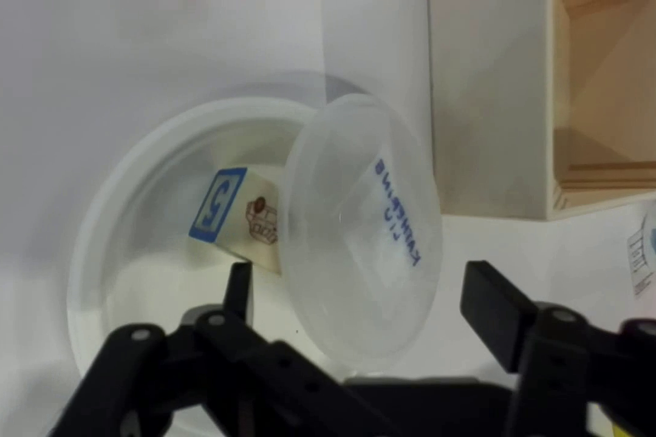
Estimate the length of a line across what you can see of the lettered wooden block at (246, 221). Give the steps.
Actual size ~ 3.0 cm
Edges: (232, 255), (265, 178)
Size in the image = sqrt((265 - 232)**2 + (255 - 178)**2) = 84 px
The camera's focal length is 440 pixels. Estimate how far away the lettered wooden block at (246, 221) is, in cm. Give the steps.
Depth = focal length * actual size / size in the image = 440 * 3.0 / 84 = 15.7 cm
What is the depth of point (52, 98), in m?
0.151
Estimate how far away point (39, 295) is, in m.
0.152
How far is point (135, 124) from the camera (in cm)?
16.4
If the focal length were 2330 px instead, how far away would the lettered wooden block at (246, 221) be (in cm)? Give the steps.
Depth = focal length * actual size / size in the image = 2330 * 3.0 / 84 = 83.2 cm
